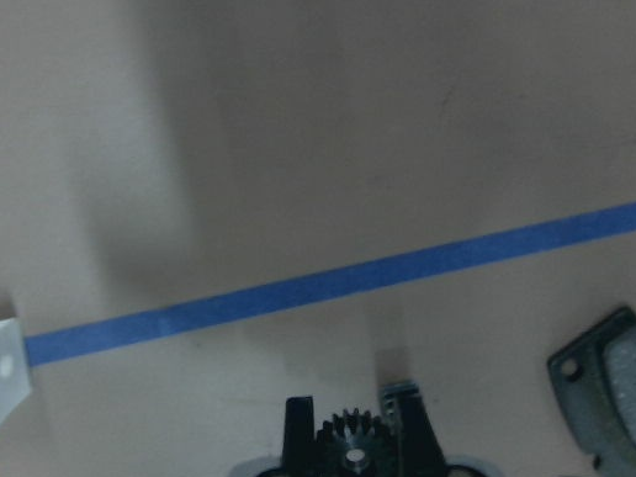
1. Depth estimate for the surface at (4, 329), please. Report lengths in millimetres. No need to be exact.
167mm
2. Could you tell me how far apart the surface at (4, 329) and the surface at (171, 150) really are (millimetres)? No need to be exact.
72mm
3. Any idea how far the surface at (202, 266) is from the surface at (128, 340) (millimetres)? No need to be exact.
34mm
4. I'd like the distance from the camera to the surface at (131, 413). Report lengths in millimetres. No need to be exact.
188mm
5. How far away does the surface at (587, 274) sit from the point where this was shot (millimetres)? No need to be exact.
197mm
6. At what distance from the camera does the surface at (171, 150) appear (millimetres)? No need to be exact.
169mm
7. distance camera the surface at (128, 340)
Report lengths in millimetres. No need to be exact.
182mm
